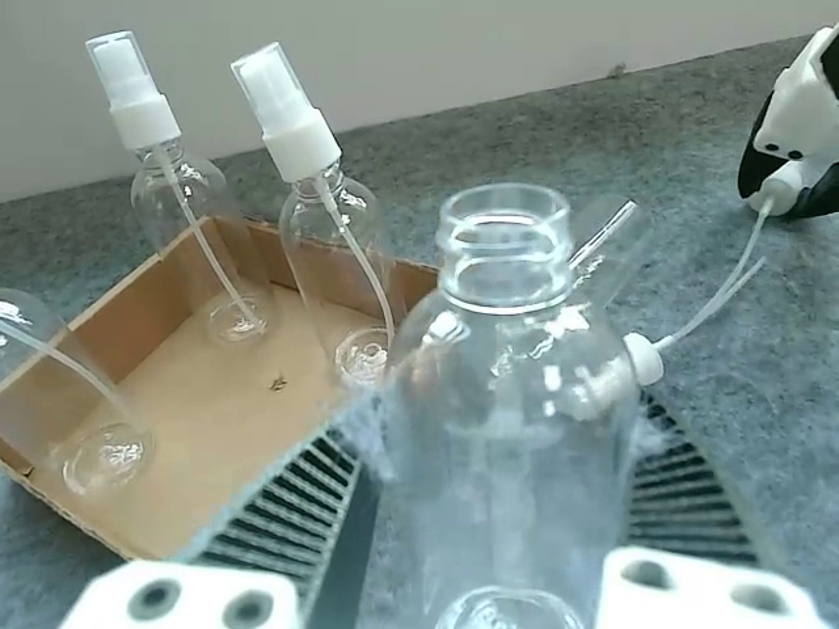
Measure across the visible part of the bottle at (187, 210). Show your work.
Actual size ~ 14.7 cm
Edges: (101, 37), (252, 340)
Apparent size = sqrt((252 - 101)**2 + (340 - 37)**2) = 339 px
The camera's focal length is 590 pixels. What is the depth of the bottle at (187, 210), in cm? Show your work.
Depth = focal length * actual size / apparent size = 590 * 14.7 / 339 = 25.6 cm
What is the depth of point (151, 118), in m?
0.23
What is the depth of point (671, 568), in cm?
7.5
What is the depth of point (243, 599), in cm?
7.6
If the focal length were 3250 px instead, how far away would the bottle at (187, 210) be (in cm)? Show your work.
Depth = focal length * actual size / apparent size = 3250 * 14.7 / 339 = 140.9 cm
